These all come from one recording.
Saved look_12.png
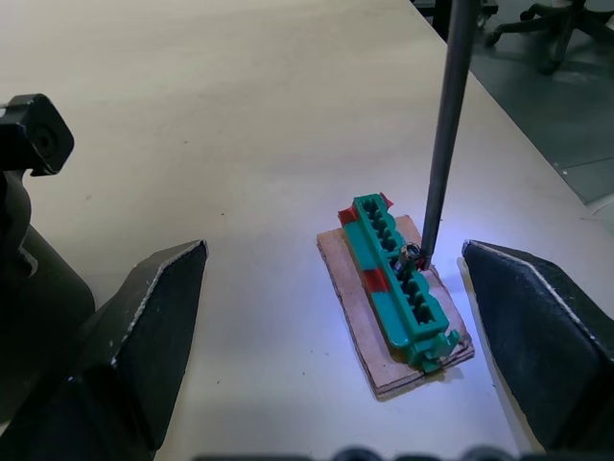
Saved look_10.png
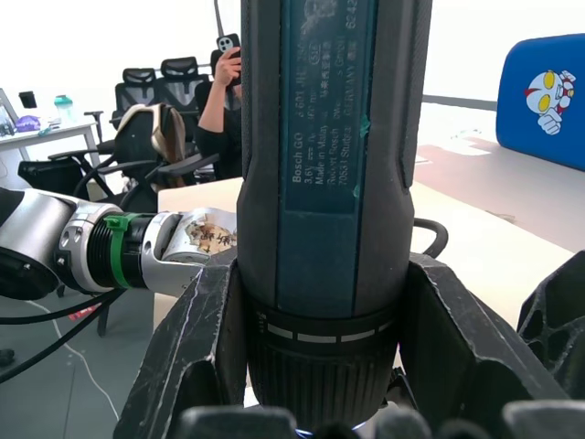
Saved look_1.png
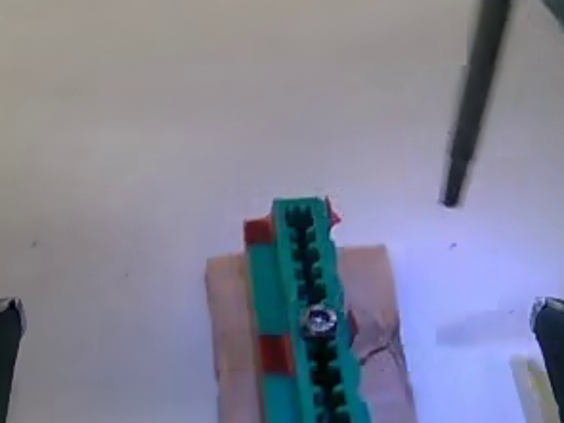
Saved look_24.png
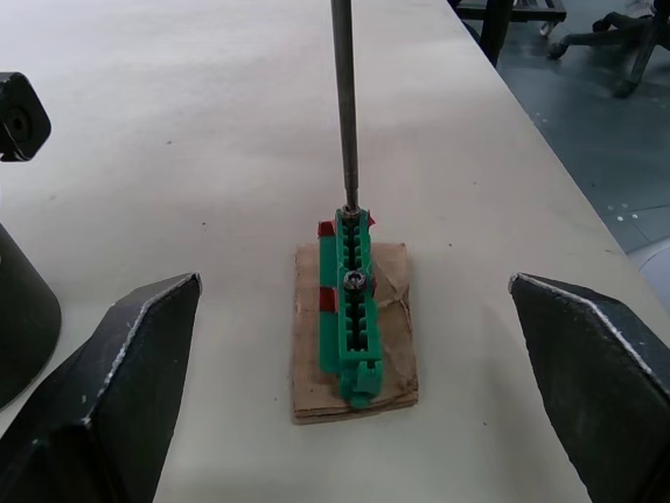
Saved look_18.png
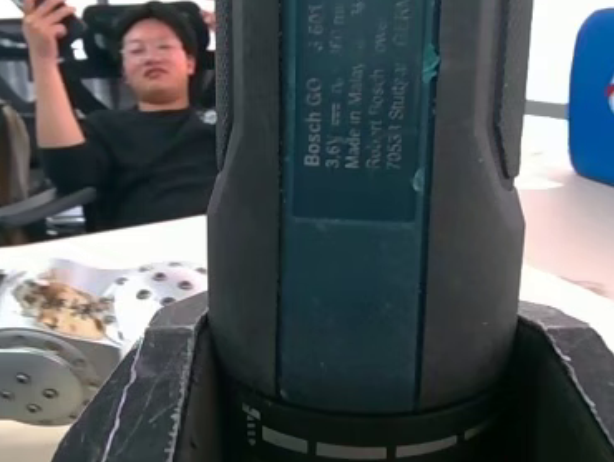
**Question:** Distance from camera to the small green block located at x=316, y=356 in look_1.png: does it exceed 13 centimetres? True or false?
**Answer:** false

